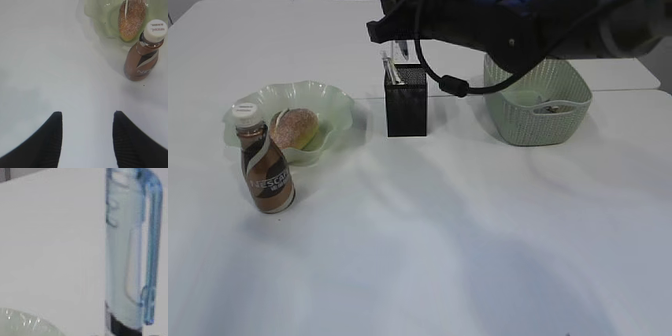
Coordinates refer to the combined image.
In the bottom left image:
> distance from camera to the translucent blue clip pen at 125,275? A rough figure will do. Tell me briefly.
The translucent blue clip pen at 125,275 is at a depth of 10 centimeters.
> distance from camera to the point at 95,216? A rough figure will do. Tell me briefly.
The point at 95,216 is at a depth of 81 centimeters.
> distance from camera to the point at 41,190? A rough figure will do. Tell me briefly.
The point at 41,190 is at a depth of 91 centimeters.
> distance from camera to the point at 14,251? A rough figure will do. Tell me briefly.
The point at 14,251 is at a depth of 67 centimeters.
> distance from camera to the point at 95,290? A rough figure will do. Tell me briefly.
The point at 95,290 is at a depth of 58 centimeters.
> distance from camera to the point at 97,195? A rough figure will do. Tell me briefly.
The point at 97,195 is at a depth of 90 centimeters.
